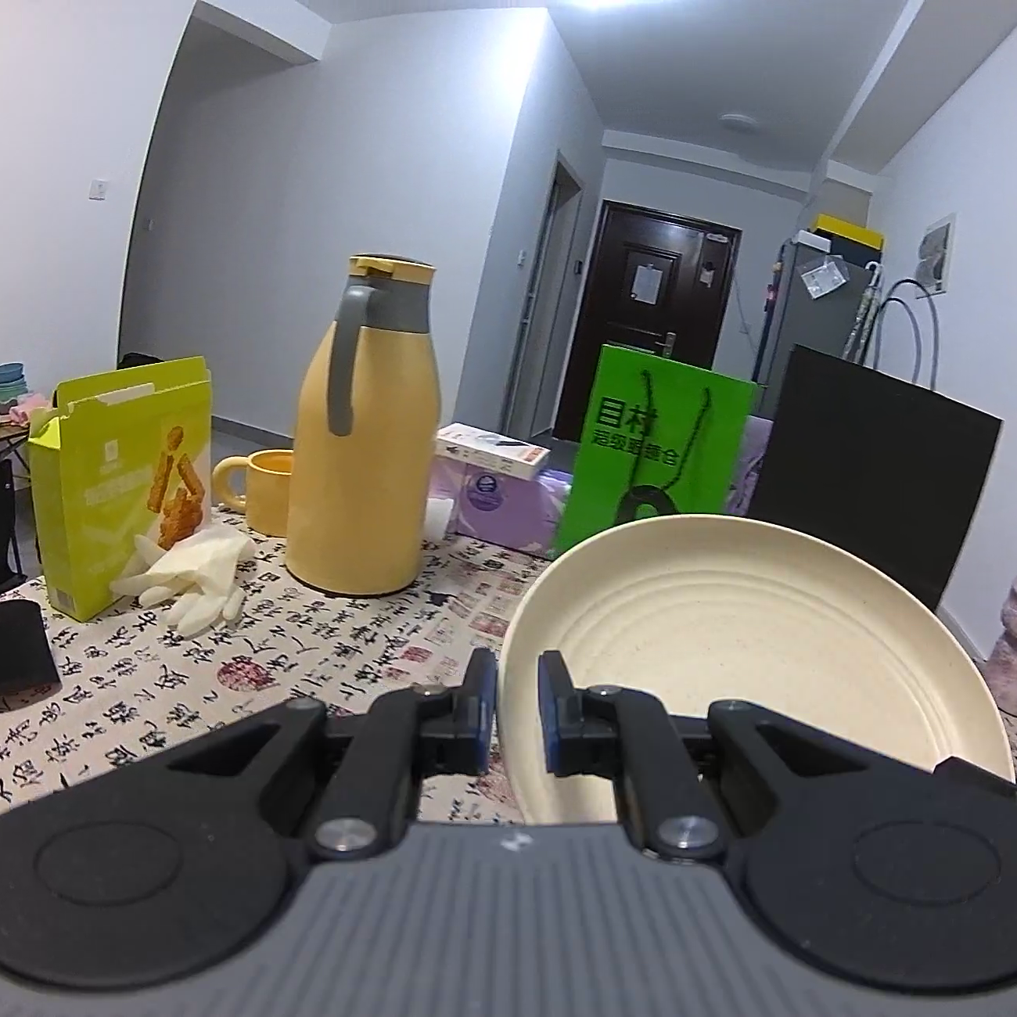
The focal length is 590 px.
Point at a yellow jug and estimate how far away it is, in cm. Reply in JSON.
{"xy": [368, 411], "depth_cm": 49.3}
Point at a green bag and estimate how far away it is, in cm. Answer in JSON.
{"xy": [663, 425], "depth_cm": 62.1}
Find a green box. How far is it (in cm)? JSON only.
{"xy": [120, 457], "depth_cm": 41.1}
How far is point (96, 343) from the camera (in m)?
2.128
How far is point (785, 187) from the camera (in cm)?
386.8
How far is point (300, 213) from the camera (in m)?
2.917
